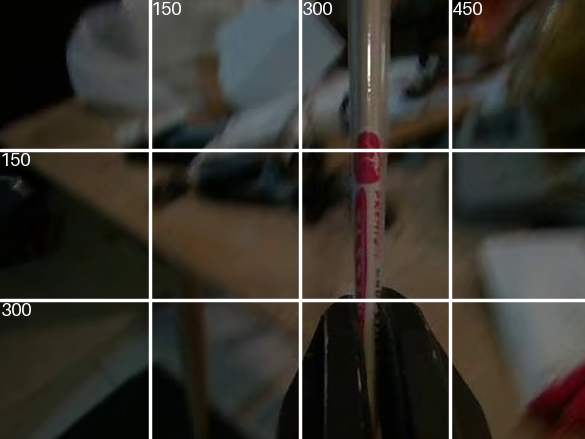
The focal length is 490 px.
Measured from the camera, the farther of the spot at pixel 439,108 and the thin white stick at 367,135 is the spot at pixel 439,108.
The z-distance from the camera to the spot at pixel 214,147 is 34.4 centimetres.
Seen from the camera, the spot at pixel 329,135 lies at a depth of 33.0 centimetres.
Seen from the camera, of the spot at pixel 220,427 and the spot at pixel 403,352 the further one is the spot at pixel 220,427.
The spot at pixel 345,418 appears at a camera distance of 6.6 centimetres.
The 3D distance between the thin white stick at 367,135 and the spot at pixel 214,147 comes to 25.6 centimetres.
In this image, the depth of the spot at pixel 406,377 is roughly 7.2 centimetres.
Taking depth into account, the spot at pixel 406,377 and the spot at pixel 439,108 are 29.6 centimetres apart.
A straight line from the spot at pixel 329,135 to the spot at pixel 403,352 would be 26.5 centimetres long.
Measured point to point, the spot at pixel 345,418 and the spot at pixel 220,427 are 101.3 centimetres apart.
